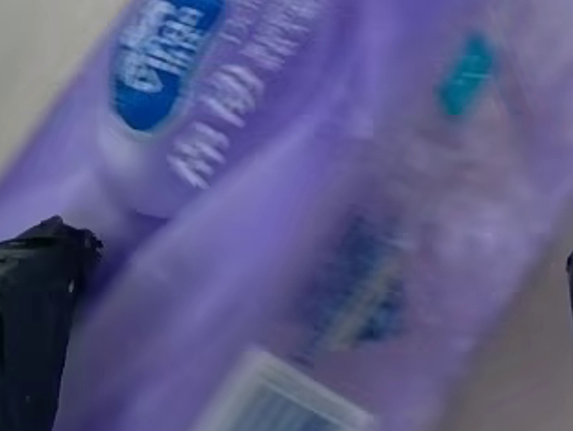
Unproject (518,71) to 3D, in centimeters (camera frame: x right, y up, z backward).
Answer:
(3.6, 2.3, -11.6)

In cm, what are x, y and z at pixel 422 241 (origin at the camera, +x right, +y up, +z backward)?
(2.1, -0.4, -11.7)

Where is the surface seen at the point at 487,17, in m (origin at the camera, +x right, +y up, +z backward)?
(0.030, 0.029, -0.109)

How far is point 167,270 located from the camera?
0.326 ft

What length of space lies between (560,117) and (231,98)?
0.212 ft

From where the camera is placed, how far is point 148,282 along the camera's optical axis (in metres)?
0.100

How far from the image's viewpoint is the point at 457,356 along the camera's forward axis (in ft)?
0.443

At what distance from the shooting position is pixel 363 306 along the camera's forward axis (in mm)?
110

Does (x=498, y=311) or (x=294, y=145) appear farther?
(x=498, y=311)

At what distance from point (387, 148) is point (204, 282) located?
0.031 m

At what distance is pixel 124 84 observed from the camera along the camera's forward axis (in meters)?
0.118

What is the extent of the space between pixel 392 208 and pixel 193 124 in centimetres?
3.2

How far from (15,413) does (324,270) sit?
4.3 cm

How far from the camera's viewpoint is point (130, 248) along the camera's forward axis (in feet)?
0.342

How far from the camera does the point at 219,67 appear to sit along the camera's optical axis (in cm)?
10.9

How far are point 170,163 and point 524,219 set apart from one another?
6.8 cm

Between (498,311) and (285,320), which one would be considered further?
(498,311)

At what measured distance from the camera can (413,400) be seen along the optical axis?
129 mm

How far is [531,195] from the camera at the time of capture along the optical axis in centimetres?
13.5

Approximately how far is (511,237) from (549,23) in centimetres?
3.9
